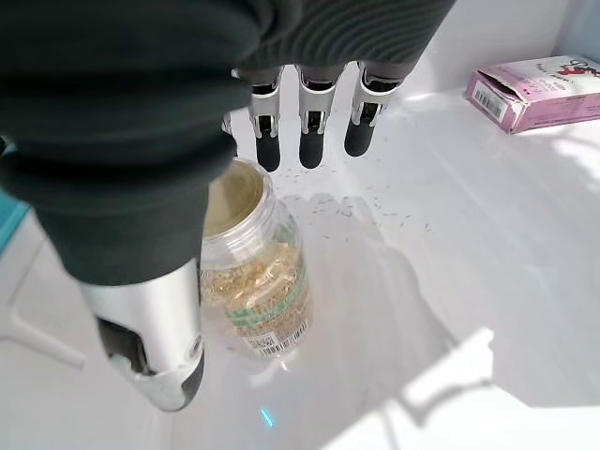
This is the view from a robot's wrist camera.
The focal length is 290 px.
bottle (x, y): (251, 272)
